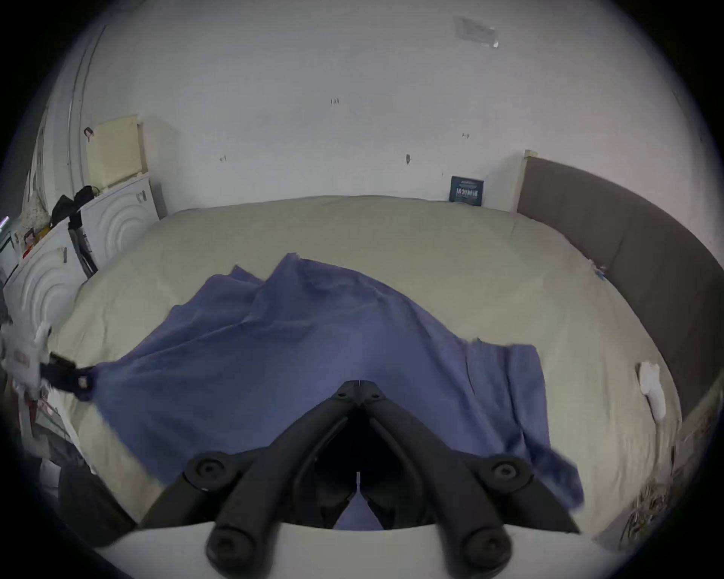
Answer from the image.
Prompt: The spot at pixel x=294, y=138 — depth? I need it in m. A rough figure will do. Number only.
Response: 0.82

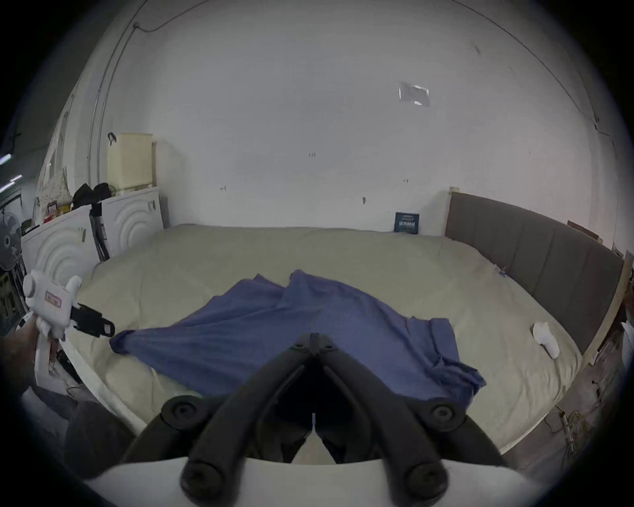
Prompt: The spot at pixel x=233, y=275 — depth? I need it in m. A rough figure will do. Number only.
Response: 0.56

